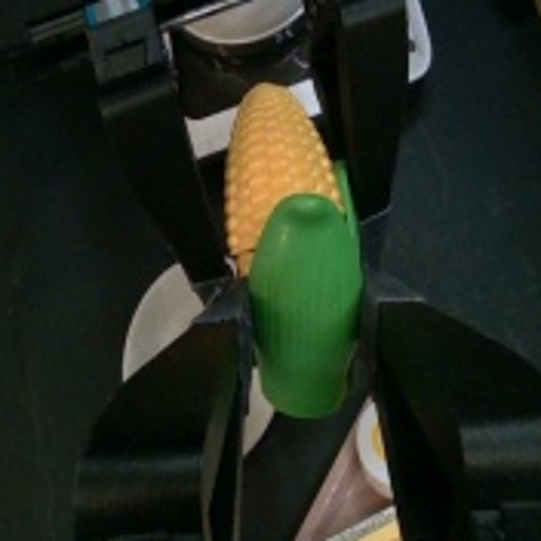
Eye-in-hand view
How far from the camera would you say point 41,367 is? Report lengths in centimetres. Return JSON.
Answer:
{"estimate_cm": 31.1}
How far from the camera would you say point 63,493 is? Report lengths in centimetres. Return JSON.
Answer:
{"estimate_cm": 29.0}
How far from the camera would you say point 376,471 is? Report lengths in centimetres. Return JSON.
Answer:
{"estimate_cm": 24.9}
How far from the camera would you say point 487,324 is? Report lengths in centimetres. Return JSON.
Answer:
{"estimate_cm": 27.2}
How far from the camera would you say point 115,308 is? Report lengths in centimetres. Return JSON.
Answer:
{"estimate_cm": 31.4}
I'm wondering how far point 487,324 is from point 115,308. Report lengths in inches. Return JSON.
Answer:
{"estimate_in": 8.9}
